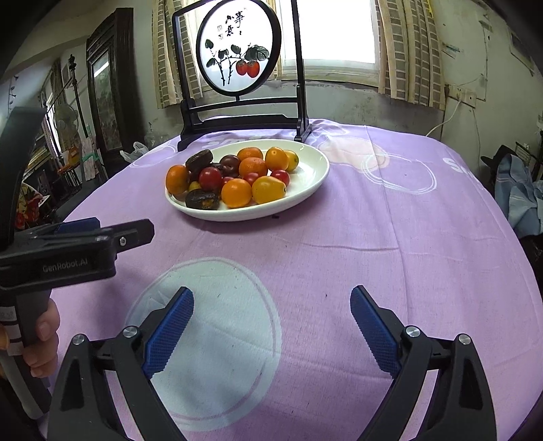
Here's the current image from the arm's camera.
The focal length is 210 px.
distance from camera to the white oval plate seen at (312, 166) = 32.4cm
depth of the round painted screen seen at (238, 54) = 37.0cm
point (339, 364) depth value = 12.6cm
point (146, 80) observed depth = 103.9cm
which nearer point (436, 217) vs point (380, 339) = point (380, 339)
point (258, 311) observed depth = 16.9cm
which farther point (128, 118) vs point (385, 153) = point (128, 118)
